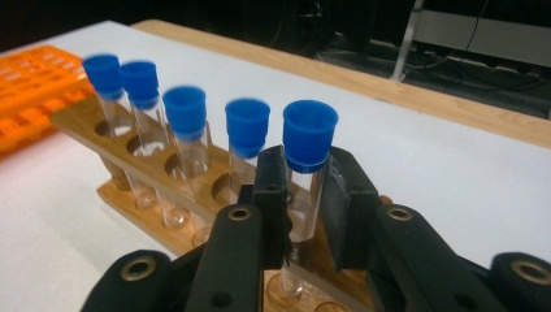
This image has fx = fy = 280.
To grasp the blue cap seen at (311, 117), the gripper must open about 1.2 cm.
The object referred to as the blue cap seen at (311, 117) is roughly 1.9 cm long.
